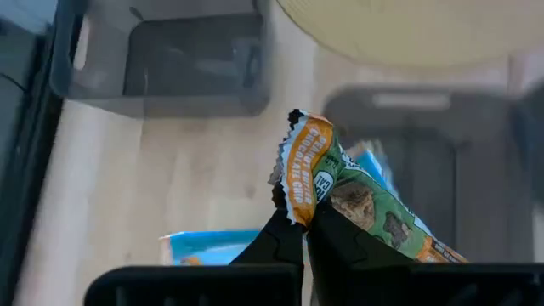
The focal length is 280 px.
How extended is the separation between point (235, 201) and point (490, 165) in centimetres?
24.7

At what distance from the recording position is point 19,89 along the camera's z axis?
0.33m

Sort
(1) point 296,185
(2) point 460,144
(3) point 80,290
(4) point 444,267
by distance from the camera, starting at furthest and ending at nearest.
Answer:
(3) point 80,290 → (2) point 460,144 → (1) point 296,185 → (4) point 444,267

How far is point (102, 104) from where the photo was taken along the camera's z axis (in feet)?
0.82

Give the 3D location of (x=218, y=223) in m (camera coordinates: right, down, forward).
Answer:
(-0.058, 0.070, 0.286)

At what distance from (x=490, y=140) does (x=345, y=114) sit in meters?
0.14

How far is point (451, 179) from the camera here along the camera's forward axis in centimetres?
25.5

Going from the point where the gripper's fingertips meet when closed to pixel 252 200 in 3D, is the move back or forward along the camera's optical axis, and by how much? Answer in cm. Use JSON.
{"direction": "forward", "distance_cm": 17.4}

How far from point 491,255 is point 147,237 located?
0.33 m

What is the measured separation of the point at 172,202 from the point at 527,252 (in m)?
0.34

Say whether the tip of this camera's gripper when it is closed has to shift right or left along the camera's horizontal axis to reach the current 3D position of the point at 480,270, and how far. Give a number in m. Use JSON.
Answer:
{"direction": "right", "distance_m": 0.017}

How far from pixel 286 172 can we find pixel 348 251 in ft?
0.12

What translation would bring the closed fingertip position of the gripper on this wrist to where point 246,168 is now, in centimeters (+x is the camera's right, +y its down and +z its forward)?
(-4.0, -0.6, 18.1)

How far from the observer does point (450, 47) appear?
0.898 ft

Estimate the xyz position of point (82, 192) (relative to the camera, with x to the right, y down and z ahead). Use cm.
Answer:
(-22.3, 4.2, 31.6)

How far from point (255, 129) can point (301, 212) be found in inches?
8.53

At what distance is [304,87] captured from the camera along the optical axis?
293 millimetres

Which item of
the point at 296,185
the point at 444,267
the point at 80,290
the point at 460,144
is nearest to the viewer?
the point at 444,267

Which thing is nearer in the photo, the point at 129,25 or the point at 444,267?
the point at 444,267

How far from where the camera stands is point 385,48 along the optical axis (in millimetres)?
284

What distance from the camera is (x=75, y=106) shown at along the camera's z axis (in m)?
0.33

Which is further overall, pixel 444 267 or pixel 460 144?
pixel 460 144

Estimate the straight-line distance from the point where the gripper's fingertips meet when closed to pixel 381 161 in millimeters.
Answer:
185

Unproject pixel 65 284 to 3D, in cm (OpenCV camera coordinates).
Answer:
(-23.3, 14.2, 30.2)

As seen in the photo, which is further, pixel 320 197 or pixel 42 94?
pixel 42 94

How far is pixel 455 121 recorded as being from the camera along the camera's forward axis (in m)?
0.26

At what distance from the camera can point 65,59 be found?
258mm
